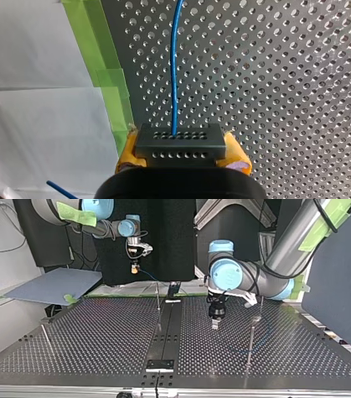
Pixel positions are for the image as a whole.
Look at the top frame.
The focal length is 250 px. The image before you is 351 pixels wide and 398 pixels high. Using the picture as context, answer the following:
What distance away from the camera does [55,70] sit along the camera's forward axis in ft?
1.238

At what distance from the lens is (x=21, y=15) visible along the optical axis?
0.343 m

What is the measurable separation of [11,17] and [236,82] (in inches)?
12.67

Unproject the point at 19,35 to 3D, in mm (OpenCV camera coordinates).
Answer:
(-219, -89, 358)

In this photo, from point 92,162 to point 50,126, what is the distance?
98 millimetres

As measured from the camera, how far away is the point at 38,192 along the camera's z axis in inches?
21.66

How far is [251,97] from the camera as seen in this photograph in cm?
36.7

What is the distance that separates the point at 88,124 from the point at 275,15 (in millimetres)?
323

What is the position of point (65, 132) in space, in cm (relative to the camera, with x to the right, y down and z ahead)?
(-19.1, 5.7, 44.0)

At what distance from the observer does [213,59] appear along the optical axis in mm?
346

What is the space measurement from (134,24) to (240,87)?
6.73 inches

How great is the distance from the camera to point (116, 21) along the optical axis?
0.333 m

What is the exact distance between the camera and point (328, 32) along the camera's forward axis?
0.315 meters

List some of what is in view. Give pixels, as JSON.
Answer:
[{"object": "connector", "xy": [180, 135]}]

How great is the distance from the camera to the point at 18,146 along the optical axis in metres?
0.477

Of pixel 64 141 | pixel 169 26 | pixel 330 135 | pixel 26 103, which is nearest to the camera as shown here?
pixel 169 26

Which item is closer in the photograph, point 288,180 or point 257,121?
point 257,121

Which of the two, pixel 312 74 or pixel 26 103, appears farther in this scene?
pixel 26 103
